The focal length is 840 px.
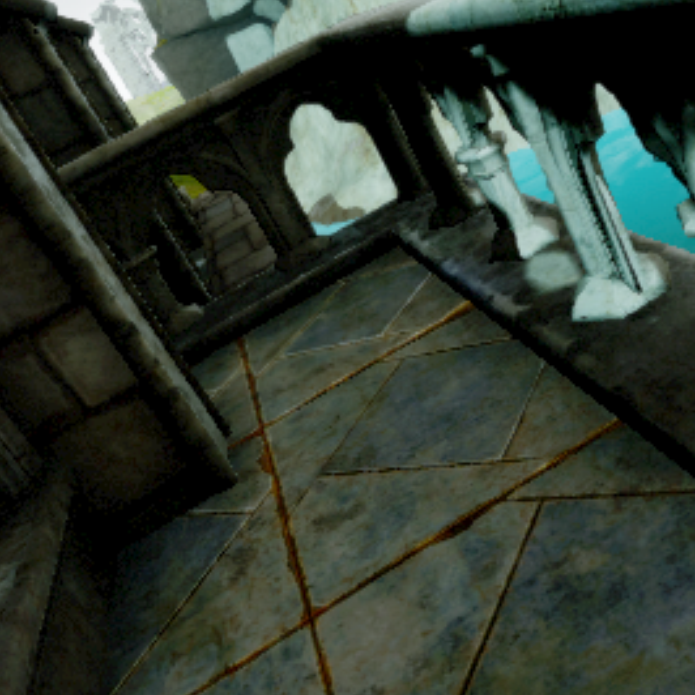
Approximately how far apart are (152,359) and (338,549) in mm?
1161

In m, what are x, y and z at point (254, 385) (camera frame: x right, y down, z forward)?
(-0.48, 0.19, 4.69)

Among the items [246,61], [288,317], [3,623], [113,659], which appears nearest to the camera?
[3,623]

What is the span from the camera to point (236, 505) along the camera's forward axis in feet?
11.9

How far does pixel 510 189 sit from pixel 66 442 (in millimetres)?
2273

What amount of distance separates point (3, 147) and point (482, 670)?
246 cm

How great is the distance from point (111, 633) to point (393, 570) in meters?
1.20

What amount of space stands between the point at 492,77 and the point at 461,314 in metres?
1.35

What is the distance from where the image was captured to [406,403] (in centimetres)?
363

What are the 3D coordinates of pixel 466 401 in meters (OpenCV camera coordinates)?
(0.50, 0.21, 3.38)

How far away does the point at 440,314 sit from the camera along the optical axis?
4.24 meters

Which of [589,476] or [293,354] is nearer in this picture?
[589,476]

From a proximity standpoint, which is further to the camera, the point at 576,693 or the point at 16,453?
the point at 16,453

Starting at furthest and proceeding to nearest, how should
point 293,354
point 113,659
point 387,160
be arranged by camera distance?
1. point 387,160
2. point 293,354
3. point 113,659

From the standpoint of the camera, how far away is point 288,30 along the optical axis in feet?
106

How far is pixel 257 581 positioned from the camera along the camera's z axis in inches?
121

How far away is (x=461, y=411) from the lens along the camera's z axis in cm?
334

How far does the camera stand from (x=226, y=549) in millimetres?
3370

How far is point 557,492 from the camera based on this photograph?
2621 millimetres

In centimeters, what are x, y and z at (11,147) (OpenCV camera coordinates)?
(-123, -76, 322)

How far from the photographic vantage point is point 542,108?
277cm

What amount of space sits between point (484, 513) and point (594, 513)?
0.39m

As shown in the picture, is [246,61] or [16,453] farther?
[246,61]
